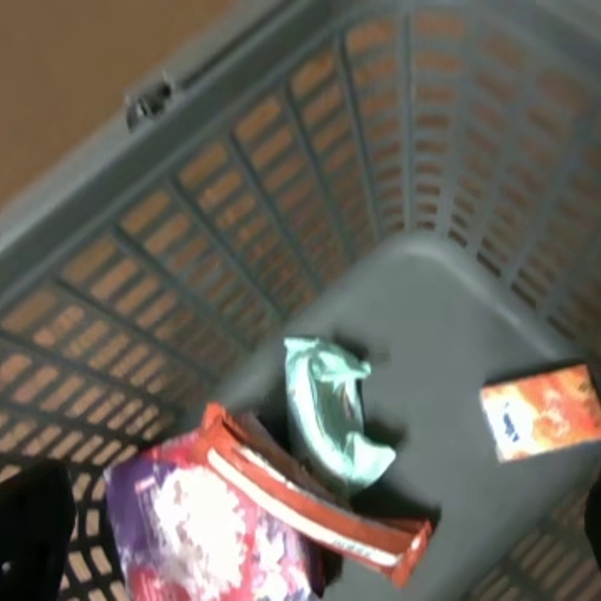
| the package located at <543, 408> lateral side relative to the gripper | Right |
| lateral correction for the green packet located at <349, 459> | Right |
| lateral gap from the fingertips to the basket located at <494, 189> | Right: 105 mm |
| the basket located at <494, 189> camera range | 338 mm |
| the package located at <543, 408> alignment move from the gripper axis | Right: 150 mm, down: 159 mm |
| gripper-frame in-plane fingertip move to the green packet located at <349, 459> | Right: 16 mm, down: 200 mm |
